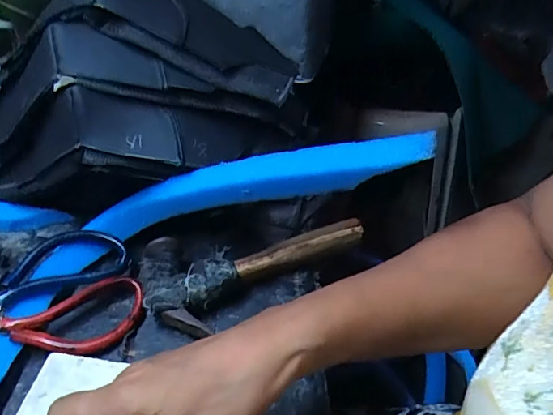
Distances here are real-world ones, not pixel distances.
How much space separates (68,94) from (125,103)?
0.041 metres

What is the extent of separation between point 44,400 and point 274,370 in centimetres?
17.6

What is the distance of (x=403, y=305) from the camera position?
270mm

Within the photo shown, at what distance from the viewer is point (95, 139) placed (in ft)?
1.157

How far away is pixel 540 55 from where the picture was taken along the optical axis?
6.078ft

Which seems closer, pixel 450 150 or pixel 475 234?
pixel 475 234

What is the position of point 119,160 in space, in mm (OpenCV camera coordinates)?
(-119, -36, 360)

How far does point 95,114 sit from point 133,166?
47 mm

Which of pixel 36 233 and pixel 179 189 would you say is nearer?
pixel 179 189

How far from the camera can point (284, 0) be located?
0.560 metres

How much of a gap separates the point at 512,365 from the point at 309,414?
0.172 m

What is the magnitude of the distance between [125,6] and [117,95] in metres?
0.066

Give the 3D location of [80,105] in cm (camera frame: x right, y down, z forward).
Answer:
(-14.4, -7.5, 34.9)

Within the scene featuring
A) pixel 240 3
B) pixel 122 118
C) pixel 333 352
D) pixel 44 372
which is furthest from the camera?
pixel 240 3

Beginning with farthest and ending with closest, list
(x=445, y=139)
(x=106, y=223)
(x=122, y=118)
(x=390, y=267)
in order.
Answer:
(x=445, y=139) → (x=106, y=223) → (x=122, y=118) → (x=390, y=267)

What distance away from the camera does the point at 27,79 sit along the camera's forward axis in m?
0.378

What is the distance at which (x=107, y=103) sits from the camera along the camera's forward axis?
354 mm

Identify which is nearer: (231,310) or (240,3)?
(231,310)

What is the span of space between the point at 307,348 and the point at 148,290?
163mm

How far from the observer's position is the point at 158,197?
383 mm

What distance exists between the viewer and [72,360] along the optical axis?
0.328 m

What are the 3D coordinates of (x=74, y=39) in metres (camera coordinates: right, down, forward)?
(-0.149, -0.124, 0.349)

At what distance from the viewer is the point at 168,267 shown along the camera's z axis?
1.226ft
